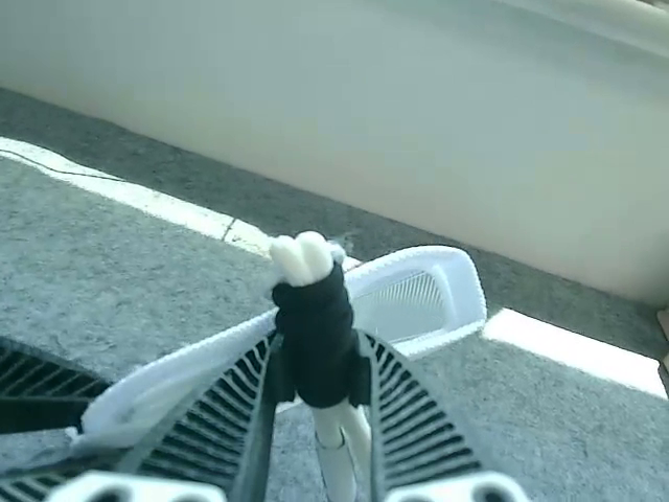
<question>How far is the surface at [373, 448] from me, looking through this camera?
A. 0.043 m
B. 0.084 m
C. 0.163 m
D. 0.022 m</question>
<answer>B</answer>
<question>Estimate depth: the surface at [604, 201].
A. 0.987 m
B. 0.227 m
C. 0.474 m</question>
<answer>C</answer>
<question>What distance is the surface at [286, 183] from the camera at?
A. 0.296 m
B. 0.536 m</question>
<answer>B</answer>
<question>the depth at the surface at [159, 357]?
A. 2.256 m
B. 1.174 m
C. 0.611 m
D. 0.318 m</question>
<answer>D</answer>
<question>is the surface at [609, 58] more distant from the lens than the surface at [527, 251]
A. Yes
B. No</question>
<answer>B</answer>
